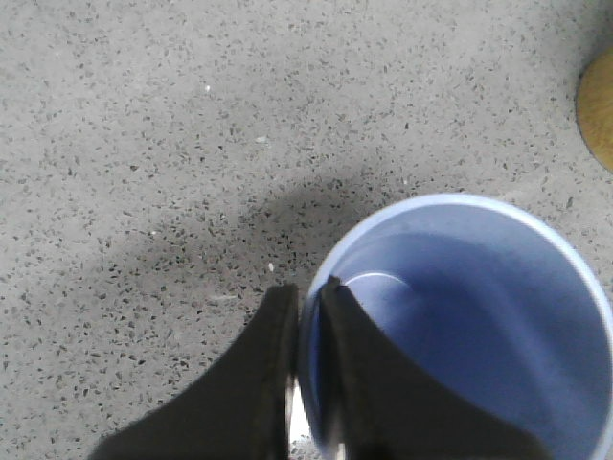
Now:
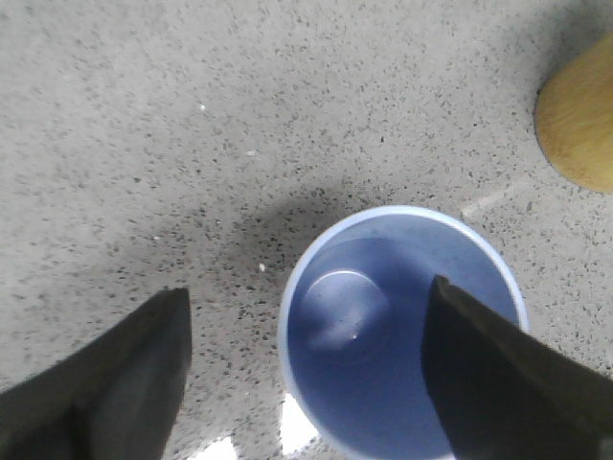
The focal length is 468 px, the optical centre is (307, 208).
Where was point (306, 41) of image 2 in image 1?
[324, 16]
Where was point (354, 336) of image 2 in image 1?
hidden
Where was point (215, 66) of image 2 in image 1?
[223, 43]
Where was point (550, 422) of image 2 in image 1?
on the gripper
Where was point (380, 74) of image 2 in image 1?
[405, 53]
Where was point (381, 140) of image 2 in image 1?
[406, 126]
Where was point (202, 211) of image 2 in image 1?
[205, 203]
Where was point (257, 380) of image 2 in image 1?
hidden
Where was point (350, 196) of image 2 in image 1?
[370, 189]
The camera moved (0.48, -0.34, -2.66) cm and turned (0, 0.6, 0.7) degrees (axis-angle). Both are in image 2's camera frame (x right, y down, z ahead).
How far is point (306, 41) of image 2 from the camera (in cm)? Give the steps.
In image 1: (324, 16)
Lens distortion: small
Corrected for the turn = (324, 16) rotated by (0, -0.6, -0.7) degrees = (317, 16)
Disparity in y = 16 − 41 = -25 px
Pixels from centre = 16 − 208 = -192 px
Depth = (focal length × move down − pixels from centre × move ahead) ÷ disparity = (468 × (-0.34) − (-192) × (-2.66)) ÷ (-25) = (-159.12 − 510.72) ÷ (-25) = -669.84 ÷ (-25) = 26.8 cm
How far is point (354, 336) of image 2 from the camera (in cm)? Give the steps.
In image 1: hidden, so can't triangulate
Estimated depth ≈ 24.0 cm
